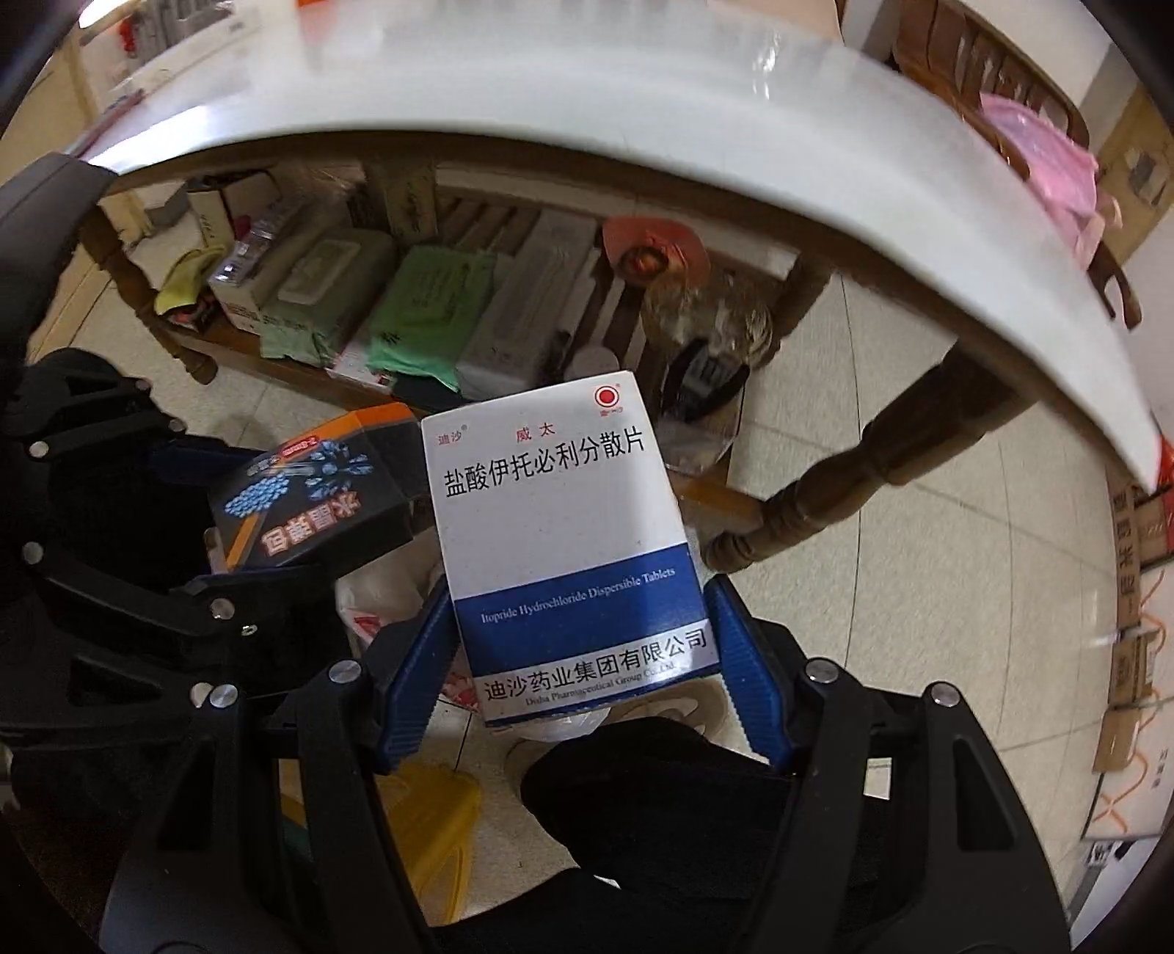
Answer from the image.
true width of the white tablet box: 59 millimeters
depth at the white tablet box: 109 millimeters
